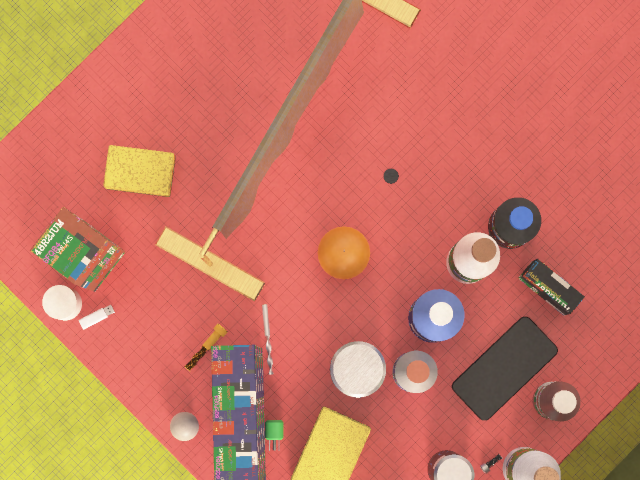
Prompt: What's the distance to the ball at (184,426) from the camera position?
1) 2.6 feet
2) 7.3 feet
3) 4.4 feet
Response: 2

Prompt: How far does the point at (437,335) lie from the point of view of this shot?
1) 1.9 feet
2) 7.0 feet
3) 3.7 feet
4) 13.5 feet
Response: 2

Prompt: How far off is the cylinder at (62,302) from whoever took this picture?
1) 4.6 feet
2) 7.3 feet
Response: 2

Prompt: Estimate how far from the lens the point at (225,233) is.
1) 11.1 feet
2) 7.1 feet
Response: 2

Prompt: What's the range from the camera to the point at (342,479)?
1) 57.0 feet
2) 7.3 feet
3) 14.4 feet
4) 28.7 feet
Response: 2

